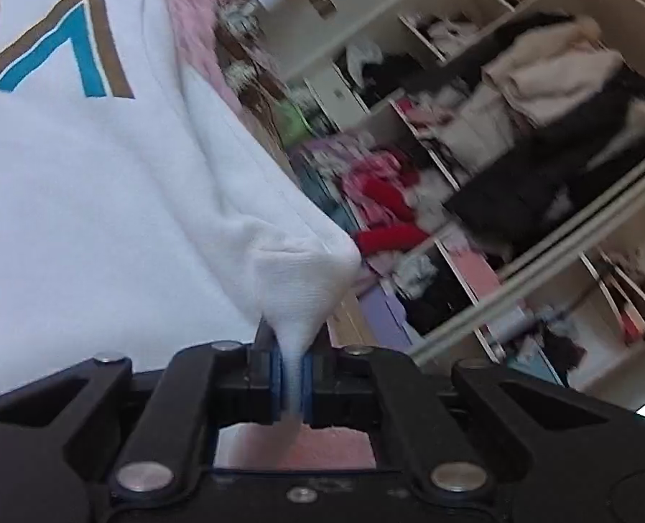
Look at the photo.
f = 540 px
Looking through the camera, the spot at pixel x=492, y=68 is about 220 cm away.
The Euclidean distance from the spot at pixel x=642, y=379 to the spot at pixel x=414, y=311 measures 156 cm.
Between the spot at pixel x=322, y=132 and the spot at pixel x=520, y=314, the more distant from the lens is the spot at pixel x=322, y=132.
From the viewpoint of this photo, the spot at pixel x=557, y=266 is 192 cm away.
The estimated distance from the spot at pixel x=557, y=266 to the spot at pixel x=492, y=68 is 93 cm.
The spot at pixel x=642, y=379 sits 258 cm from the camera.
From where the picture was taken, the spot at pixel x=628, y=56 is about 229 cm away.
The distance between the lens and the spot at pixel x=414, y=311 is 217 cm.
